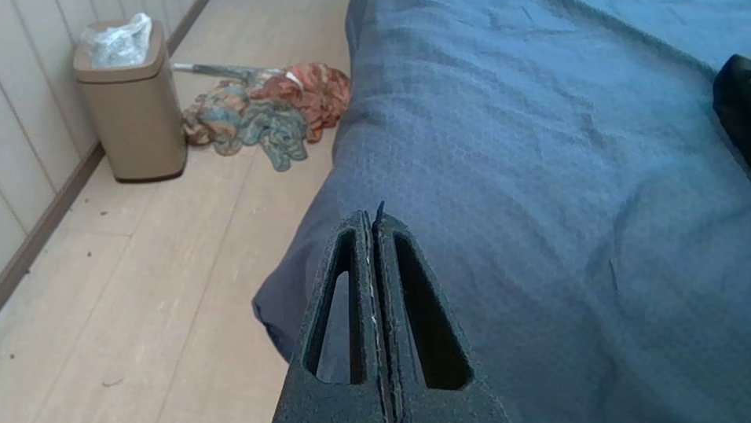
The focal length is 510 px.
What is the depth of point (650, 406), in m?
0.40
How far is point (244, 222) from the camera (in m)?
1.20
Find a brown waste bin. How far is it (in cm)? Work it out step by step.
Pixel: (130, 94)
Opposite edges: (92, 115), (176, 97)
Apparent size = √((176 - 92)² + (115 - 97)²) = 86 px
Actual size ≈ 18.9 cm
Depth = focal length × actual size / apparent size = 510 × 18.9 / 86 = 112.1 cm
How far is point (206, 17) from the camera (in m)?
1.76
